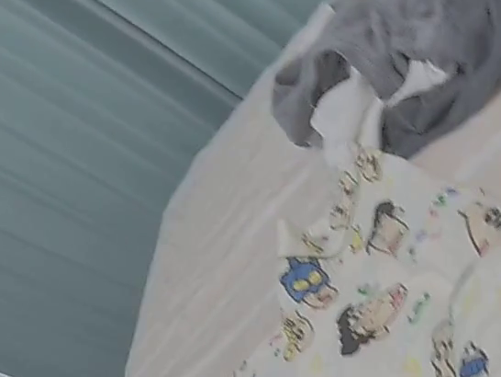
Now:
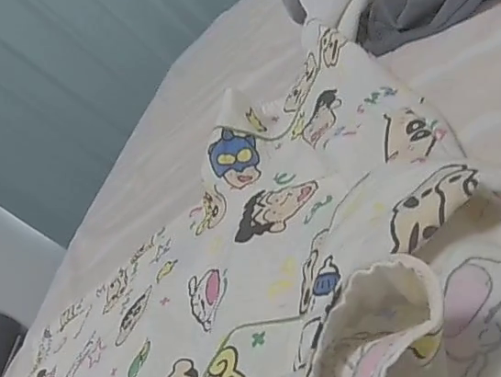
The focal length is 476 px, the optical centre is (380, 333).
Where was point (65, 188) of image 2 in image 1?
[79, 348]
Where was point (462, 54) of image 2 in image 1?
[495, 142]
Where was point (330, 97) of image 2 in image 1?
[389, 207]
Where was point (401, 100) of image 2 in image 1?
[466, 196]
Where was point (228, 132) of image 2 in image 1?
[294, 260]
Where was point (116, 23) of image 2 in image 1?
[98, 183]
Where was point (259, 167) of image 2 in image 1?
[332, 285]
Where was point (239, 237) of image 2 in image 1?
[345, 351]
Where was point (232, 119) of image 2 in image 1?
[293, 248]
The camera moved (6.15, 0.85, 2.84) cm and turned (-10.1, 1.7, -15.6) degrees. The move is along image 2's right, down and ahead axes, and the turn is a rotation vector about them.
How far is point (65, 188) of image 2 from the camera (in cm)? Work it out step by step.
Match in image 1: (79, 348)
Lens distortion: too large to triangulate
Estimated depth ≈ 183.7 cm
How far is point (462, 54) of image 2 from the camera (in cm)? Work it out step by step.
Match in image 1: (495, 142)
Lens distortion: too large to triangulate
Estimated depth ≈ 26.6 cm
